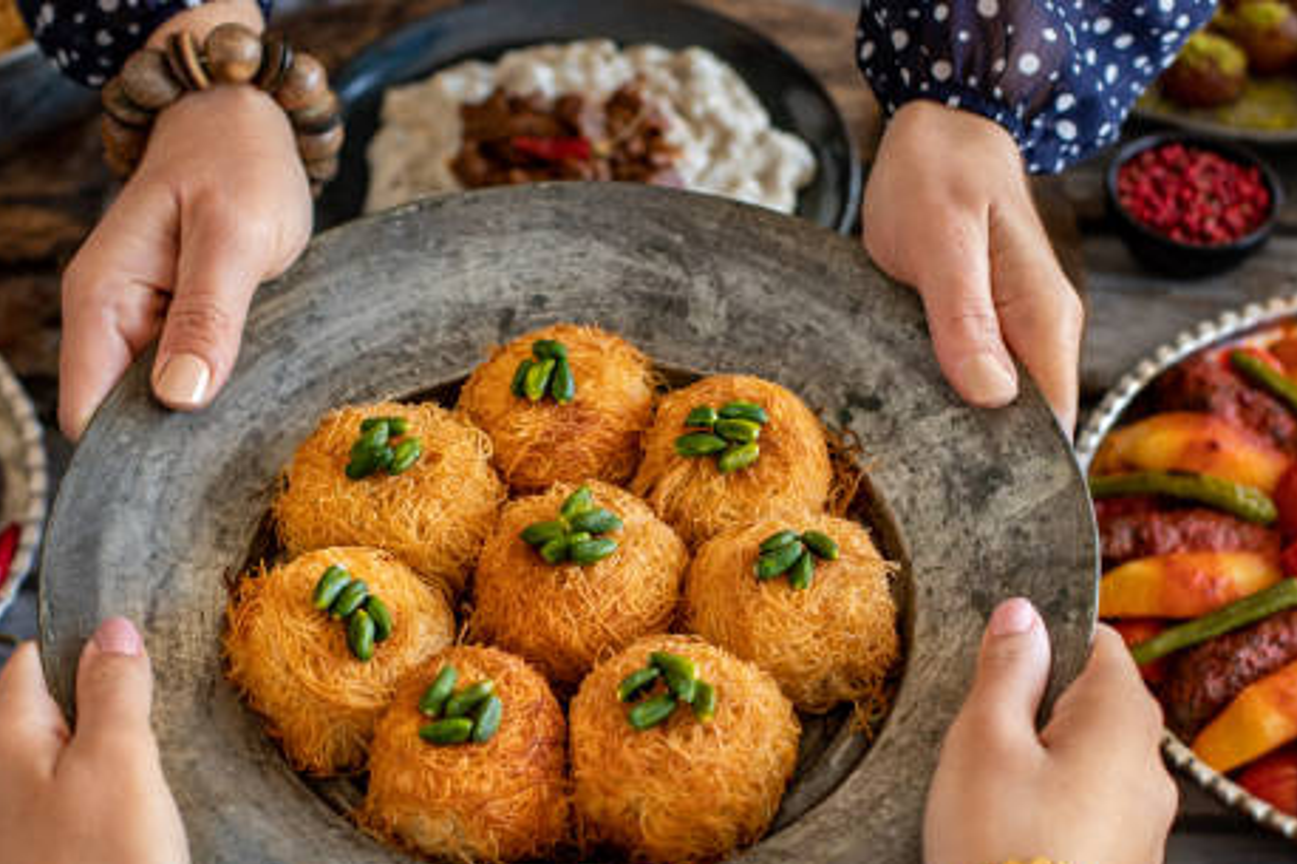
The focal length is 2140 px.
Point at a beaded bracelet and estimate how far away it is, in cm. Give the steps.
Pixel: (225, 69)
Edges: (103, 89), (335, 97)
Size in pixels = √((335 − 103)² + (97 − 89)²) = 232 px
Physical size ≈ 9.1 cm
Depth = focal length × physical size ÷ size in pixels = 2140 × 9.1 ÷ 232 = 83.9 cm
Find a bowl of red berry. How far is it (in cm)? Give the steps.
Pixel: (1190, 202)
Edges: (1105, 188), (1275, 216)
Size in pixels = √((1275 − 1105)² + (216 − 188)²) = 172 px
Physical size ≈ 8.0 cm
Depth = focal length × physical size ÷ size in pixels = 2140 × 8.0 ÷ 172 = 99.5 cm
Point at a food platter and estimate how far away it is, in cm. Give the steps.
Pixel: (423, 338)
Edges: (49, 669), (1086, 499)
Size in pixels = √((1086 − 49)² + (669 − 499)²) = 1051 px
Physical size ≈ 34.6 cm
Depth = focal length × physical size ÷ size in pixels = 2140 × 34.6 ÷ 1051 = 70.5 cm
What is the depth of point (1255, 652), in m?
0.862
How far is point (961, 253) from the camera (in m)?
0.741
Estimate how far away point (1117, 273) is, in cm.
101.5
